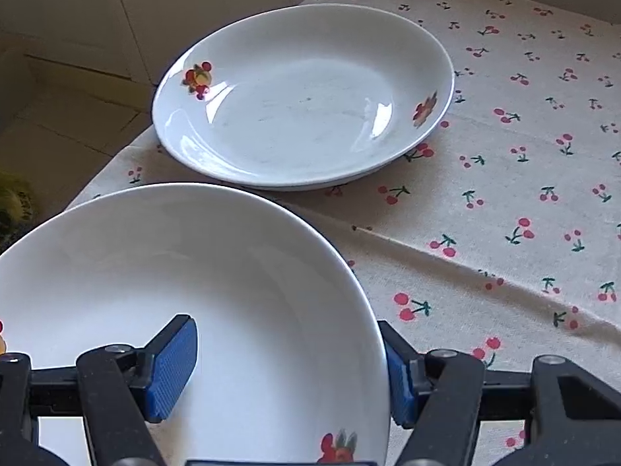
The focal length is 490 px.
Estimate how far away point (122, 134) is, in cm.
124.7
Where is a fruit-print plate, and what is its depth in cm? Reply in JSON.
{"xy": [303, 97], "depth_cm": 31.8}
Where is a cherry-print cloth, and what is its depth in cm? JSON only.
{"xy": [530, 231], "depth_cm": 22.7}
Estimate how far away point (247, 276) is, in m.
0.166
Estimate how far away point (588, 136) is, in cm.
25.9
